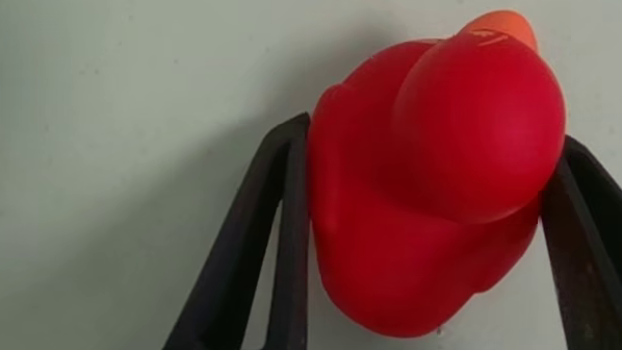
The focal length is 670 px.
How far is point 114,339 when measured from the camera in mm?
134

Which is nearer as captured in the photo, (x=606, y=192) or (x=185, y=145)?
(x=606, y=192)

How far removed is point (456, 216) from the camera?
0.110 metres

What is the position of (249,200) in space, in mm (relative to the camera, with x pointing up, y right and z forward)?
(-4, -10, 115)

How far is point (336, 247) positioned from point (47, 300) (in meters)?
0.057

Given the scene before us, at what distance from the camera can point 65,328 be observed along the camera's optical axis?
13.3cm

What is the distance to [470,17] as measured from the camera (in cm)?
13.0

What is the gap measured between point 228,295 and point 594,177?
0.065 m

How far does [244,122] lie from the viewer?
0.430 feet

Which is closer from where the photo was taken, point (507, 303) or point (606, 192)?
point (606, 192)

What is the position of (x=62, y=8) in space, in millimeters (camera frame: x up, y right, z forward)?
(31, -46, 128)

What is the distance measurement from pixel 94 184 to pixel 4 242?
20 millimetres

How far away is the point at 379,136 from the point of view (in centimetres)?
12.0

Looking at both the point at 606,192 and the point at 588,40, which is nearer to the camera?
the point at 606,192

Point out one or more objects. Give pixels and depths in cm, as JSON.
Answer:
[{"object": "red duck", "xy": [435, 176], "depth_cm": 10.5}]

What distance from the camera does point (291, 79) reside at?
0.130 m

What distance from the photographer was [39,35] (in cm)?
12.9

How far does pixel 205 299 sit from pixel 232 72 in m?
0.051
